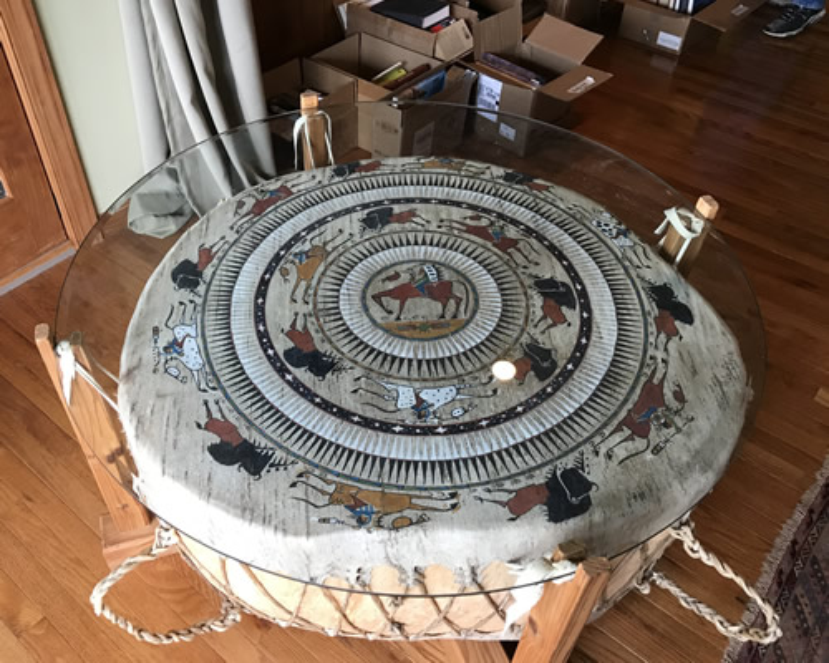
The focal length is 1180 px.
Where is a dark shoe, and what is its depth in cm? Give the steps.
Location: (793, 22)
Opposite edges: (763, 30), (824, 10)
Size in pixels = sqrt((824 - 763)^2 + (30 - 10)^2) = 64 px
Physical size: about 22.5 cm
Distance from the camera = focal length * physical size / size in pixels = 1180 * 22.5 / 64 = 414.8 cm
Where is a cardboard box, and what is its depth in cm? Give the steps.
Location: (542, 100)
Opposite edges: (481, 135), (591, 32)
Size in pixels = sqrt((591 - 481)^2 + (135 - 32)^2) = 151 px
Physical size: about 41.0 cm
Distance from the camera = focal length * physical size / size in pixels = 1180 * 41.0 / 151 = 320.4 cm
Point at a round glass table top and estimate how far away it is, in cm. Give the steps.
Location: (410, 347)
Opposite edges: (57, 322), (758, 372)
Size in pixels = sqrt((758 - 57)^2 + (372 - 322)^2) = 703 px
Physical size: about 107.8 cm
Distance from the camera = focal length * physical size / size in pixels = 1180 * 107.8 / 703 = 180.9 cm
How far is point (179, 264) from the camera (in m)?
1.917
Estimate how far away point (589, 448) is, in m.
1.683
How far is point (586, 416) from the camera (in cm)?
171.7
